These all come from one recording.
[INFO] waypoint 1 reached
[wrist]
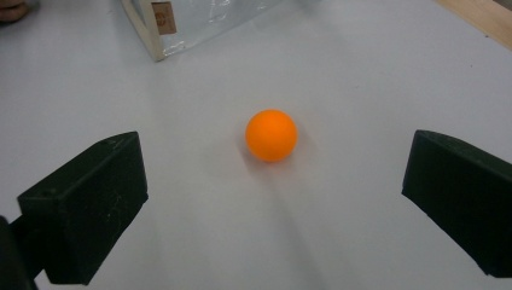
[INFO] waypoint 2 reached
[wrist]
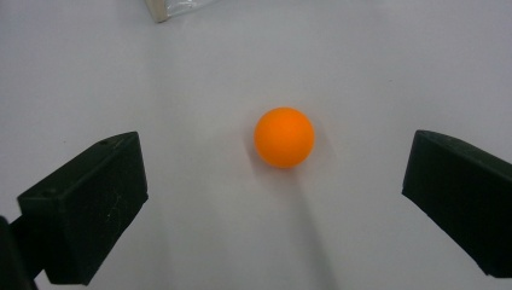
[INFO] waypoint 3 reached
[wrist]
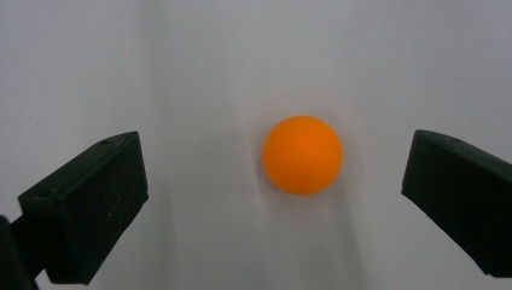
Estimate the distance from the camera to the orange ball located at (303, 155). ~11.9 cm
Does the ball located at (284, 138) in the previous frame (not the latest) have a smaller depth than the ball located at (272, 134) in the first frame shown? yes
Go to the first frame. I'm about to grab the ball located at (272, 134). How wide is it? ~3.9 cm
